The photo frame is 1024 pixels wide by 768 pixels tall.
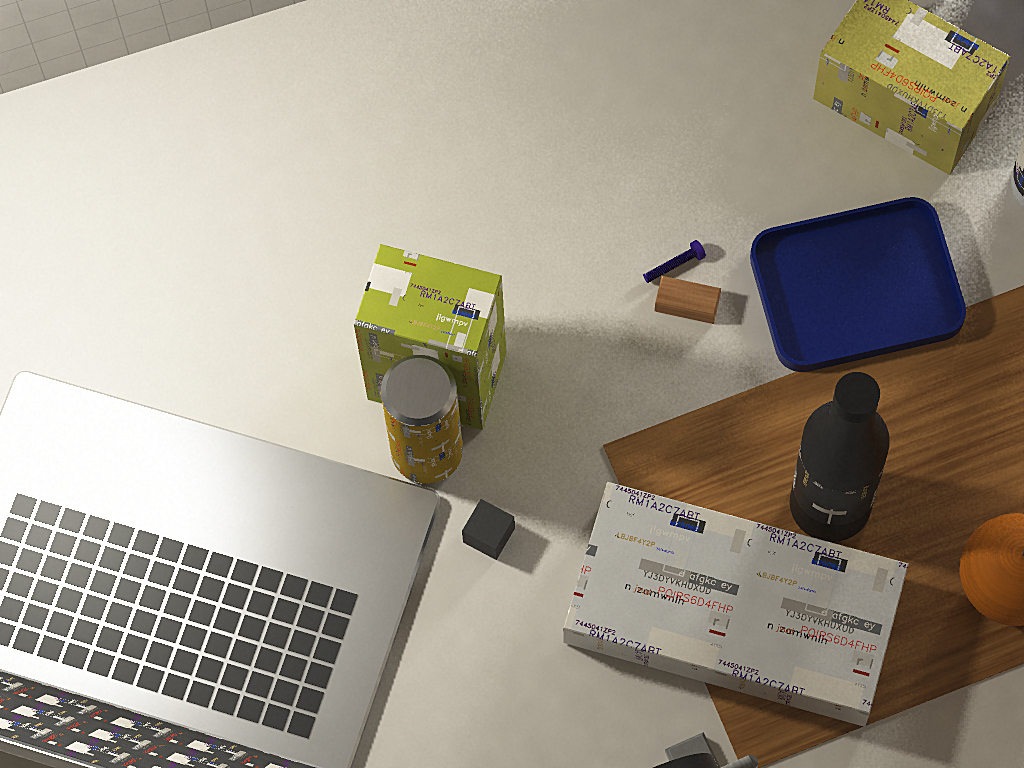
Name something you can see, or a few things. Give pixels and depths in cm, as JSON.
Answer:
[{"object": "can", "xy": [422, 418], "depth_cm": 214.3}, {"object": "block", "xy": [488, 529], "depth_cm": 222.4}]

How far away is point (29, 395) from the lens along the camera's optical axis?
2285 millimetres

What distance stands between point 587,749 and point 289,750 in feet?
0.694

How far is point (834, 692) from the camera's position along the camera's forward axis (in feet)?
7.100

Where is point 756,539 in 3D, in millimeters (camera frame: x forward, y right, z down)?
(2204, 175, 111)

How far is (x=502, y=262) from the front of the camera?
2.327 meters

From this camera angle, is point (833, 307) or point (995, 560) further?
point (833, 307)

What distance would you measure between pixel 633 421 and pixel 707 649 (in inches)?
7.73

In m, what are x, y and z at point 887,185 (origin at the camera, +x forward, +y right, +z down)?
(2.343, 0.285, -0.151)

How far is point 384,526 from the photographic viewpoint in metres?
2.244

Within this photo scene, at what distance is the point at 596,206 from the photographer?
234.2 cm

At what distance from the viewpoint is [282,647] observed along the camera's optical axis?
2.212 metres

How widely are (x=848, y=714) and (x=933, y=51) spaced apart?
500 millimetres

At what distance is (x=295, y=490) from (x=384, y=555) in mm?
83

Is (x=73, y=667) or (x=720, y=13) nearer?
(x=73, y=667)

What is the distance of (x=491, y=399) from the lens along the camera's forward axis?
2284mm

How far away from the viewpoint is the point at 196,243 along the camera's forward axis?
233.8 cm
